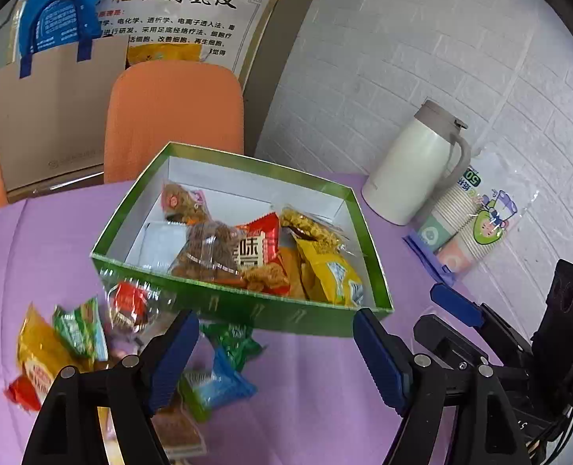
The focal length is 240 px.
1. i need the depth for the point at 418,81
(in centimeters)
43.5
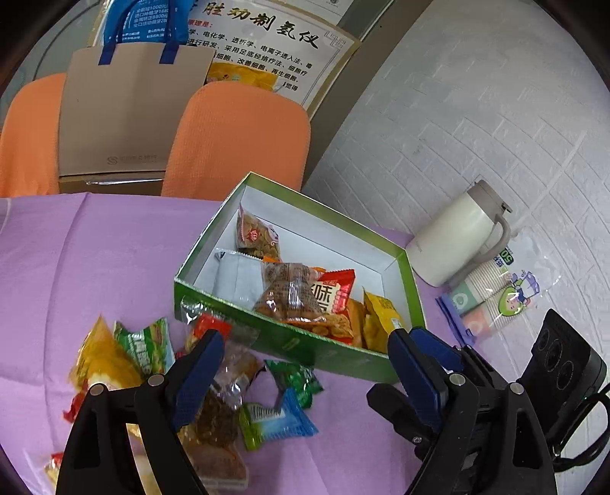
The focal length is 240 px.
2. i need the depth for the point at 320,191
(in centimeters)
100.5
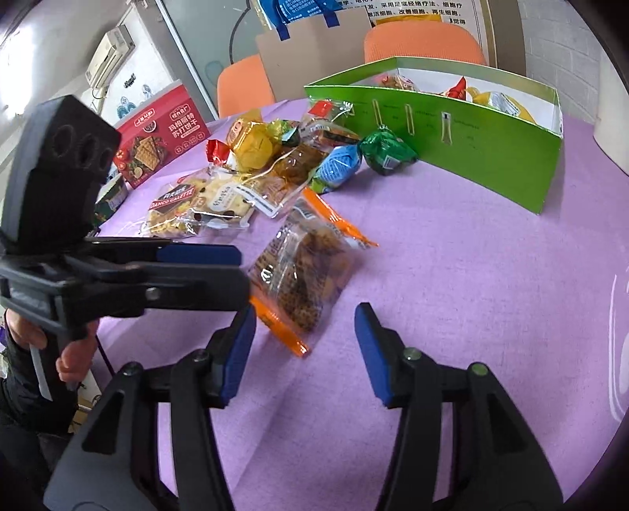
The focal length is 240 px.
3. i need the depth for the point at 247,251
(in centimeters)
19.2
